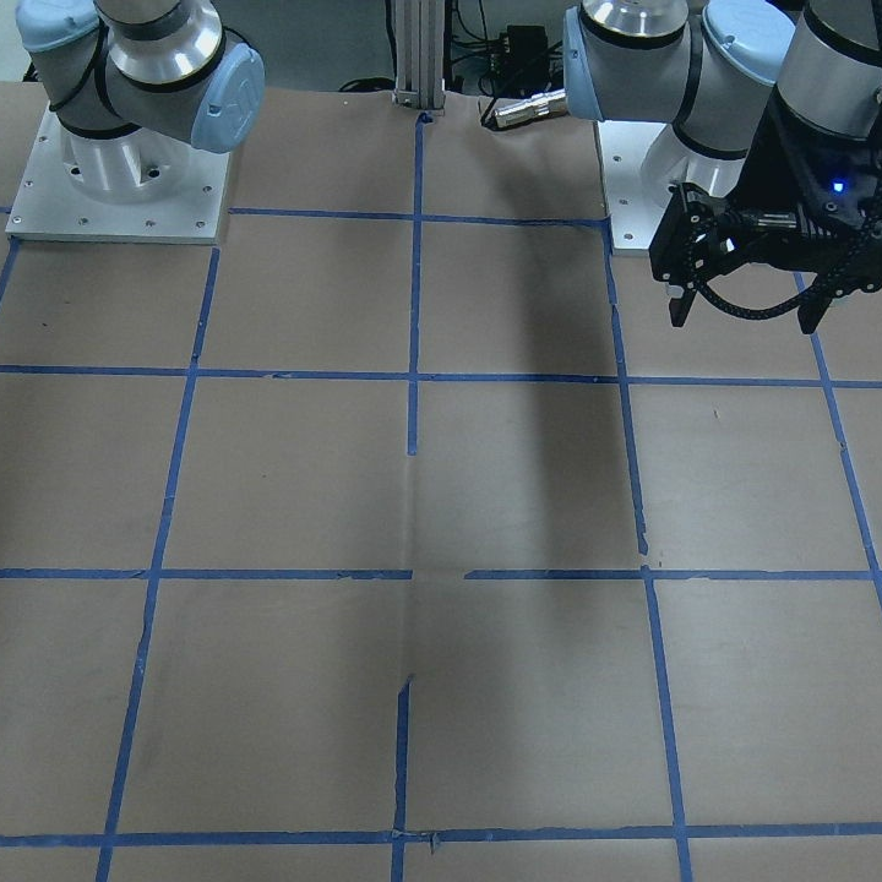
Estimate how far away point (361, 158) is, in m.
1.14
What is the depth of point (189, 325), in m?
0.99
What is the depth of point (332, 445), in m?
0.92
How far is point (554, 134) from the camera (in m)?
1.17
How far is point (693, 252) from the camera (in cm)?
56.0
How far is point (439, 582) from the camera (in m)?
0.84
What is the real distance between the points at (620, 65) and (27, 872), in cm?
95.2
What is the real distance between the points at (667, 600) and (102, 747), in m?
0.54
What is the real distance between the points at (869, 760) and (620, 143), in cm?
80.7
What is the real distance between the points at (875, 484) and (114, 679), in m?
0.80
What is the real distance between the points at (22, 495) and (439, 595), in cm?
44.0
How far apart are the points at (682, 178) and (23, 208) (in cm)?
81.9
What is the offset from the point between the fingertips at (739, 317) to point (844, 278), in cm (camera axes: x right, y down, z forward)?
5.3, -1.8, -4.9
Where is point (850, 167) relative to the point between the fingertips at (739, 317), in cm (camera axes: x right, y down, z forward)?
0.8, -5.3, -16.2
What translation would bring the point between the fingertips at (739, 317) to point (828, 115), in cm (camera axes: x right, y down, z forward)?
-0.6, -7.7, -16.7
